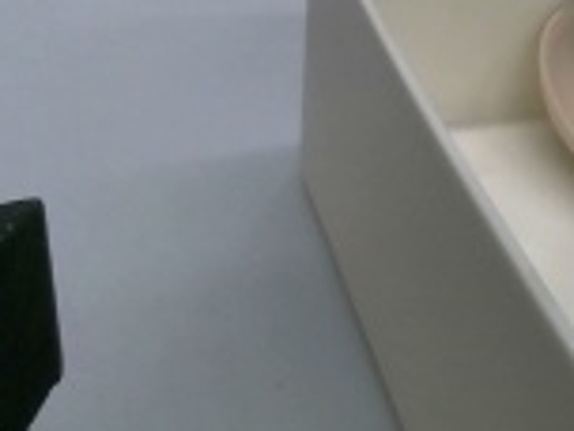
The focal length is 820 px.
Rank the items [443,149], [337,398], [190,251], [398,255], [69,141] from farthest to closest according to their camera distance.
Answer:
[69,141], [190,251], [337,398], [398,255], [443,149]

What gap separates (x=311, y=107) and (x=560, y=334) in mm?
132

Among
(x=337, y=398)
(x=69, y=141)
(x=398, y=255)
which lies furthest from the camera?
(x=69, y=141)

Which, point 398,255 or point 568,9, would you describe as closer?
point 398,255

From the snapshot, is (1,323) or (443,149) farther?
(443,149)

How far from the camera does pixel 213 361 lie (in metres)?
0.210

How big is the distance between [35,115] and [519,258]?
0.204 meters

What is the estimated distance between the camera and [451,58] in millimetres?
273

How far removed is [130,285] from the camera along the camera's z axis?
0.226 metres

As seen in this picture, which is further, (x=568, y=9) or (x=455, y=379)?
(x=568, y=9)

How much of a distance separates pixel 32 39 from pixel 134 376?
0.155m

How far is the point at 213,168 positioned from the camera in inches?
10.36

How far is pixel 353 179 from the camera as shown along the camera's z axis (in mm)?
192

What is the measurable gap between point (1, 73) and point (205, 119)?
73mm

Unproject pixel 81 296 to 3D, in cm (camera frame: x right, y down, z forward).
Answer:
(-5.4, 2.1, 22.2)

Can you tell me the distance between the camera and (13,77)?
11.34 inches

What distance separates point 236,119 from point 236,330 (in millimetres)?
90

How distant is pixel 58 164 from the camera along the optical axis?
259 mm

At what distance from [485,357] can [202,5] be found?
0.797 ft

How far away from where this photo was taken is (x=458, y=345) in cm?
14.0

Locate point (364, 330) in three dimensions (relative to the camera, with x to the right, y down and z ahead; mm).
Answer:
(21, 30, 215)

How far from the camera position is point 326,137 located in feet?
0.691

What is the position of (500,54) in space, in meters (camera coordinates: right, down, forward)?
(0.073, -0.055, 0.275)
